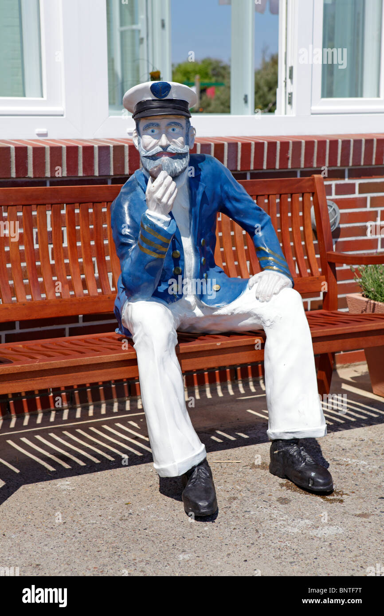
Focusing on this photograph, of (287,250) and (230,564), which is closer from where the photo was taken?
(230,564)

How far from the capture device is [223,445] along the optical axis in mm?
3510

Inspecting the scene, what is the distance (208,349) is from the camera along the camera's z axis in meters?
3.07

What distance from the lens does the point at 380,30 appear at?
16.5 feet

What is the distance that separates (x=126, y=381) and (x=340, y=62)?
2593mm

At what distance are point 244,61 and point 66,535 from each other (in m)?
4.21

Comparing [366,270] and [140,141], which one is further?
[366,270]

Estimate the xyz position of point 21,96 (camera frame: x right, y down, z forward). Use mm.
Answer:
(-948, -1178, 4145)

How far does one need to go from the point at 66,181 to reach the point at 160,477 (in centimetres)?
159

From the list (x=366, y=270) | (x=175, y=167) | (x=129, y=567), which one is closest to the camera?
(x=129, y=567)

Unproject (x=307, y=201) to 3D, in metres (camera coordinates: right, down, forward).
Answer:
(0.61, -0.57, 3.97)

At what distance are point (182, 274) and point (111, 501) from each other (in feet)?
3.14

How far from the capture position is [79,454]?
3424mm

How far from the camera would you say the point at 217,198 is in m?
3.23

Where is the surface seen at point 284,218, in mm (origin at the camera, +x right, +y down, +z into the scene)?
(491, -474, 3947)

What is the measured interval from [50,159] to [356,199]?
1934 mm

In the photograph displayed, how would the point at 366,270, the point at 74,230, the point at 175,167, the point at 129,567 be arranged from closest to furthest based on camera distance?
the point at 129,567
the point at 175,167
the point at 74,230
the point at 366,270

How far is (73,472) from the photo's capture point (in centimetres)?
324

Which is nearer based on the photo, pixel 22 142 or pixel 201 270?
pixel 201 270

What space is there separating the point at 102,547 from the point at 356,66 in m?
3.79

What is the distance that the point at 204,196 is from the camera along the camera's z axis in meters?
3.18

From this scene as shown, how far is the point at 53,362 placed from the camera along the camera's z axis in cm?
282

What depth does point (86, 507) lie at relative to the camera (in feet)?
9.53
